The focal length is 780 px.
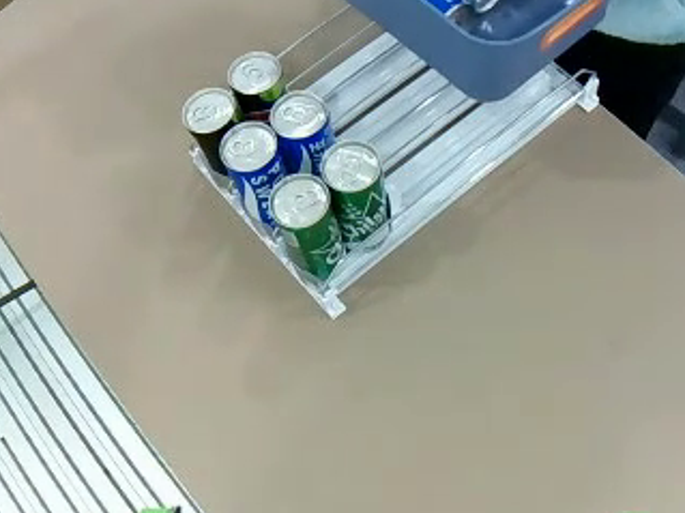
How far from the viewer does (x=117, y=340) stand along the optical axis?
77.3 cm

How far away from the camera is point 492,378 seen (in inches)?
27.81

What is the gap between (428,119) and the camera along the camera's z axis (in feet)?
2.712

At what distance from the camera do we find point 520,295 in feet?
2.414

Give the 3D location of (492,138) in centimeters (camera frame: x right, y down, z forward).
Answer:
(15.8, -12.7, 80.6)

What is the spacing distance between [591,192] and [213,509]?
1.615 ft

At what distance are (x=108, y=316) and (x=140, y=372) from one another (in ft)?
0.243

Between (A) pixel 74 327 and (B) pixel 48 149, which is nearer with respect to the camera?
(A) pixel 74 327

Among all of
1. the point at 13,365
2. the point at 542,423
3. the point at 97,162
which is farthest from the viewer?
the point at 13,365

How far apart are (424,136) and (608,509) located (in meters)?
0.425

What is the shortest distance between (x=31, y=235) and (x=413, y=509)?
521mm

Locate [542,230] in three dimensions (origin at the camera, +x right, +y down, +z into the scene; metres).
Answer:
(0.200, -0.027, 0.760)

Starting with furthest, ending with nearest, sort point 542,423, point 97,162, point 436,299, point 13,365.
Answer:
point 13,365, point 97,162, point 436,299, point 542,423

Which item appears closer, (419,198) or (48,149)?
(419,198)

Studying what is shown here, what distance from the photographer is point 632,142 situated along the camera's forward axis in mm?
789

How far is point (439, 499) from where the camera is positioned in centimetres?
66.9

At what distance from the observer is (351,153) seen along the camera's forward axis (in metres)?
0.661

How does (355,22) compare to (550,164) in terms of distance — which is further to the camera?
(355,22)

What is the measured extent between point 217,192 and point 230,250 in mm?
72

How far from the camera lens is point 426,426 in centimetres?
69.7

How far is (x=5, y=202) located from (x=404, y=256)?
0.478 meters

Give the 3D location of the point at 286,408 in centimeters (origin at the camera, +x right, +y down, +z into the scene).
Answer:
(-5.4, 14.4, 72.1)

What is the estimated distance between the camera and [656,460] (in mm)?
655
